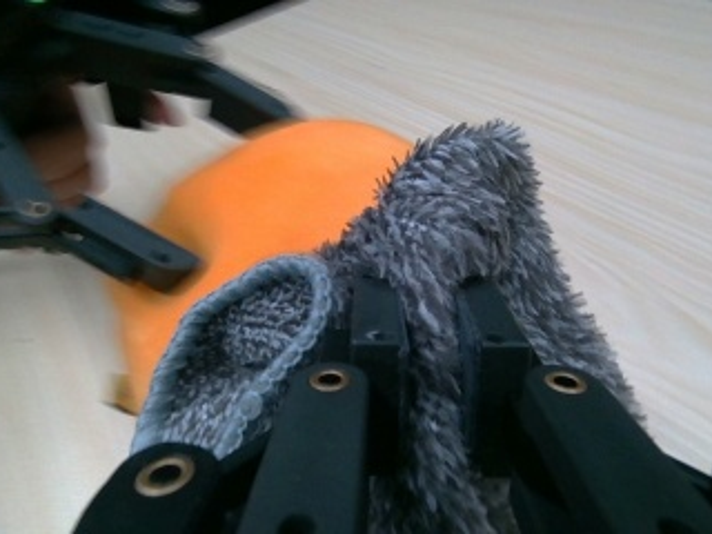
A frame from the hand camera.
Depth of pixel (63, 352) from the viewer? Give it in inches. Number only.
9.4
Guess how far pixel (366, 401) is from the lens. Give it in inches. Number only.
2.6
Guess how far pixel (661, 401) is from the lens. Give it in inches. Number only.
6.8
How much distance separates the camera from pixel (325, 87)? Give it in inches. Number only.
15.7
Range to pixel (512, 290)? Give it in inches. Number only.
4.2
